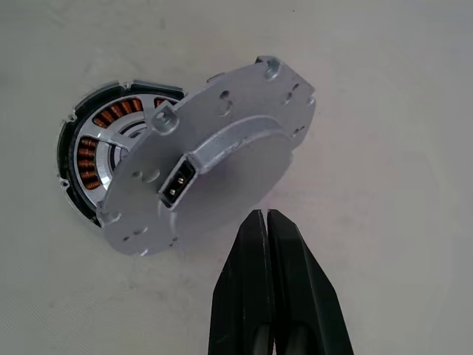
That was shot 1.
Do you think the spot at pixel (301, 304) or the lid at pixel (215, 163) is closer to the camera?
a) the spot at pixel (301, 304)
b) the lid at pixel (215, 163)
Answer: a) the spot at pixel (301, 304)
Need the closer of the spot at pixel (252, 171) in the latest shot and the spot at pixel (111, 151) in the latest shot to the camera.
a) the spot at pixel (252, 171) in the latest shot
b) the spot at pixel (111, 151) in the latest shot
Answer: a) the spot at pixel (252, 171) in the latest shot
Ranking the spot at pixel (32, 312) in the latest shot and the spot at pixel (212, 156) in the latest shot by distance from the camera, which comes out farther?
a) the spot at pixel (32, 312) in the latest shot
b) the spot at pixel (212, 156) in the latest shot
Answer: a) the spot at pixel (32, 312) in the latest shot
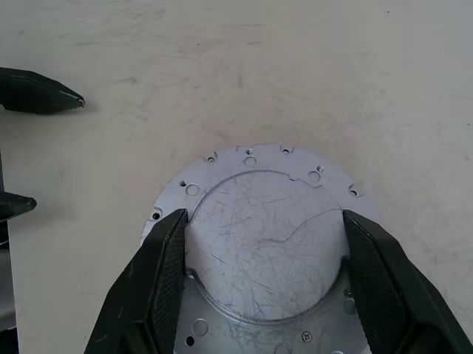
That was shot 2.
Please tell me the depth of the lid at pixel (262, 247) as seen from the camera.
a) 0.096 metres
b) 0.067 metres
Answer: a) 0.096 metres
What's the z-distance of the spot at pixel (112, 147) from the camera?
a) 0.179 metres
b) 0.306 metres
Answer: a) 0.179 metres
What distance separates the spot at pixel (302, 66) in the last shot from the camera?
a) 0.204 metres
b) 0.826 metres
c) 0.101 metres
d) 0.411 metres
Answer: a) 0.204 metres
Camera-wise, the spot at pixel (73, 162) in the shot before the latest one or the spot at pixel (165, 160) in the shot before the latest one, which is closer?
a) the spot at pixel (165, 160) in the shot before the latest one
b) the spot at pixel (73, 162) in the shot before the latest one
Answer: a) the spot at pixel (165, 160) in the shot before the latest one
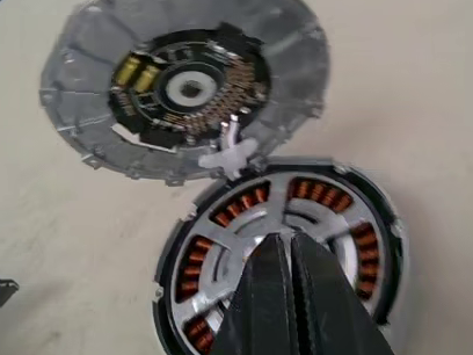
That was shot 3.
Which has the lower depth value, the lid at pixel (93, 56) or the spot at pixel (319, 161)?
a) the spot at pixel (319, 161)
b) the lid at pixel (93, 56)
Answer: b) the lid at pixel (93, 56)
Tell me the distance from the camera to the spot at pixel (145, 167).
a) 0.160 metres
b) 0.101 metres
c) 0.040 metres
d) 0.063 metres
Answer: a) 0.160 metres
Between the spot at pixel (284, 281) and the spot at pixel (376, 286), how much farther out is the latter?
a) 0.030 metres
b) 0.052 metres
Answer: b) 0.052 metres
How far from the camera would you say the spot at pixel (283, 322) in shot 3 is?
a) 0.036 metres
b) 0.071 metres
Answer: b) 0.071 metres
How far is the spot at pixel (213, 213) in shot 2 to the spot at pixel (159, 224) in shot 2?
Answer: 0.020 metres
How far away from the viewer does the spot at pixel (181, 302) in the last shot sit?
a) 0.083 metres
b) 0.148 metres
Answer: b) 0.148 metres
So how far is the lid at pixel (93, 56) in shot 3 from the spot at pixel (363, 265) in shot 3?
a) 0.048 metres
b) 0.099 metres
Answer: b) 0.099 metres
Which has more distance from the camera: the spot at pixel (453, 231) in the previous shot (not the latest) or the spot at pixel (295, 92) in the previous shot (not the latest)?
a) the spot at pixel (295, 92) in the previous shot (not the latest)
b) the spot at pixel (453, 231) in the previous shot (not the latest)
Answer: a) the spot at pixel (295, 92) in the previous shot (not the latest)
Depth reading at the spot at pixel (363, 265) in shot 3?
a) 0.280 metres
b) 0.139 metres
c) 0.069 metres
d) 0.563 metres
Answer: b) 0.139 metres
